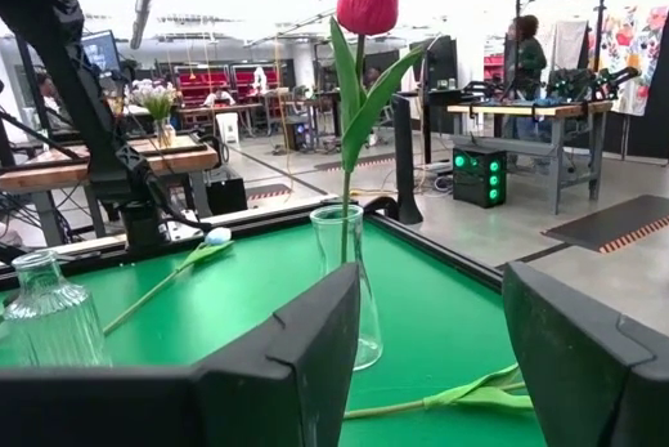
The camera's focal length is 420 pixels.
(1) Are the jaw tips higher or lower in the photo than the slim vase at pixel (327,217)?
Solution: Lower.
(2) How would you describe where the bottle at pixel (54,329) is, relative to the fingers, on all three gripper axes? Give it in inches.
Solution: 11.3 inches left, 6.1 inches down, 7.5 inches forward.
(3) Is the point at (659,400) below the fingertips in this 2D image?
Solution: Yes.
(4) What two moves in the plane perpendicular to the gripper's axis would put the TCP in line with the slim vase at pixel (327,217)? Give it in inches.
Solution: 2.6 inches left, 3.0 inches down.
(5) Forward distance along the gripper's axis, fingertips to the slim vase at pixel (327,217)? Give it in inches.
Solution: 9.6 inches.
